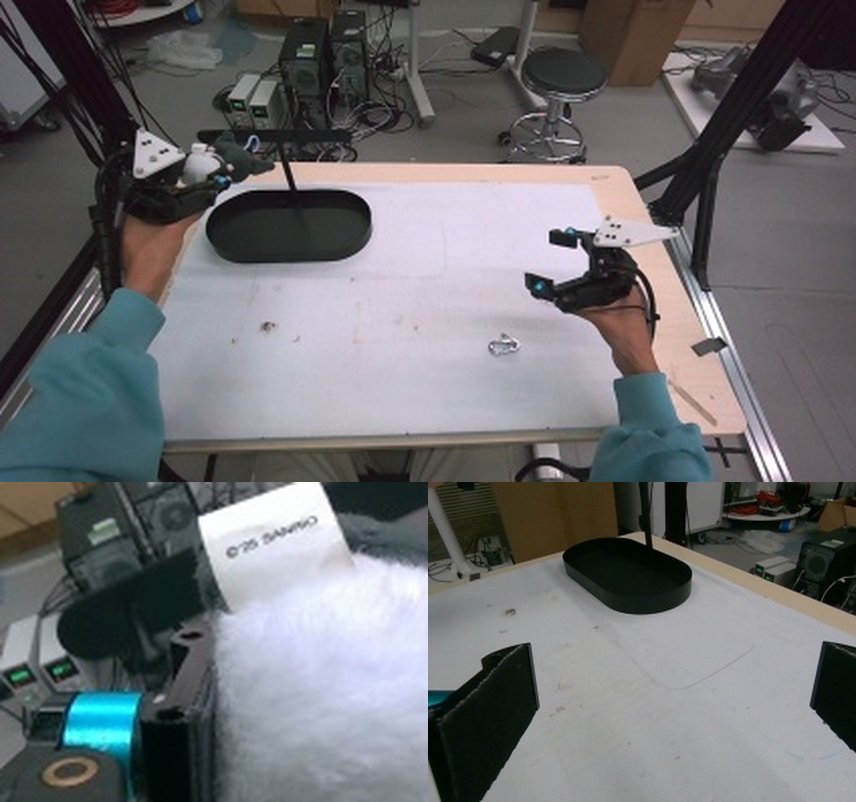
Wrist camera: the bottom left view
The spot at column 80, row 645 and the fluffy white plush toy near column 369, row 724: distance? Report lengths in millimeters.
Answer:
about 150 millimeters
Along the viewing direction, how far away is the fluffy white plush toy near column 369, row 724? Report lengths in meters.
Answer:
about 0.076 meters
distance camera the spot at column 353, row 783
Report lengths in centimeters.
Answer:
about 7.4 centimeters
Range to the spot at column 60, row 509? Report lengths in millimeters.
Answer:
about 1653 millimeters
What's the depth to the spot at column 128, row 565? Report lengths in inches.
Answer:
about 57.0 inches
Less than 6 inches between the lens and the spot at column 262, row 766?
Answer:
yes
